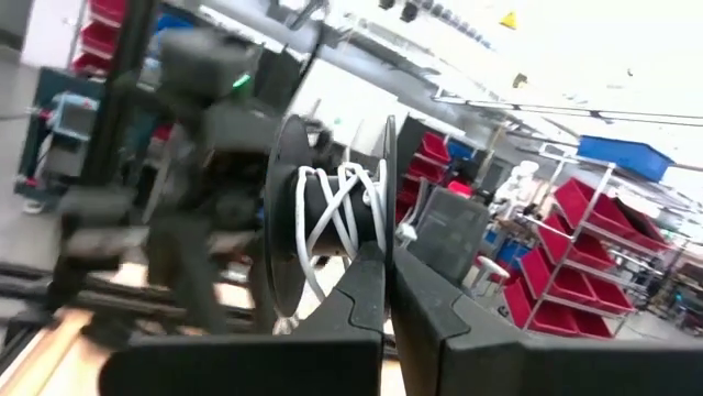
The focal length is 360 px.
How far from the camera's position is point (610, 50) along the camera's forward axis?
12.661 feet

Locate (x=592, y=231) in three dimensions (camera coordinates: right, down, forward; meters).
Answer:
(1.922, 0.253, 2.838)

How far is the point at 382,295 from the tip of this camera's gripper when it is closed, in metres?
0.036

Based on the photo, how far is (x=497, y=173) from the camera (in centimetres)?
532.7

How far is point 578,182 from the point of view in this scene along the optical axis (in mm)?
2975

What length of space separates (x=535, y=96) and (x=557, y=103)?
315 millimetres

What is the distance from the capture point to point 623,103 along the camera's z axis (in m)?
4.157

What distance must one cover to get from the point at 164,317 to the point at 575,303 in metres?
3.293

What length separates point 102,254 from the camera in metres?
0.211

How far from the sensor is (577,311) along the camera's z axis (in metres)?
3.199

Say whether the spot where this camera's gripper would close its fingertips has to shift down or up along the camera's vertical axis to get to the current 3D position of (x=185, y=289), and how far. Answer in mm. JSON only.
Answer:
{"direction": "down", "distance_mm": 34}

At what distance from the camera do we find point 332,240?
4.34 inches

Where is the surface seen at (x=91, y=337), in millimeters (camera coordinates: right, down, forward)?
(-417, 218, 562)

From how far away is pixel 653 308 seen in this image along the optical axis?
4741mm

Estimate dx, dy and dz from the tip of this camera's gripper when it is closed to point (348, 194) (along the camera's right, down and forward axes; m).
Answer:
(-0.012, -0.020, 0.003)

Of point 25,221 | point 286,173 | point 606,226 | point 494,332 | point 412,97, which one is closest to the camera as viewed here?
point 494,332

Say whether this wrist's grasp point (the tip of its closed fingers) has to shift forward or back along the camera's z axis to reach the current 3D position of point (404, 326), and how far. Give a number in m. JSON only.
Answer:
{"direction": "back", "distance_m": 0.028}

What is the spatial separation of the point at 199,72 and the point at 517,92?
5.660m

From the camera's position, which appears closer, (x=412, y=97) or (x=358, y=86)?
(x=358, y=86)

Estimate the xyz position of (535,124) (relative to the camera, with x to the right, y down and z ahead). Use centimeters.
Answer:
(280.0, -115.3, 544.5)

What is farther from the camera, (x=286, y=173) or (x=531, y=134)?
(x=531, y=134)

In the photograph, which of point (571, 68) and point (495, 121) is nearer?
point (571, 68)

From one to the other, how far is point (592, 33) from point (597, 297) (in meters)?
2.688

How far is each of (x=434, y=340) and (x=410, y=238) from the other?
7.273 ft

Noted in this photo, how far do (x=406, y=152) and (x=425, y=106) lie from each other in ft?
3.726

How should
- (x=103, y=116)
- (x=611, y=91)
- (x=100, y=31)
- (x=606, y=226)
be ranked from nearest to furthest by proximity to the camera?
(x=103, y=116), (x=606, y=226), (x=100, y=31), (x=611, y=91)

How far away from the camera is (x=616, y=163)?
2.657m
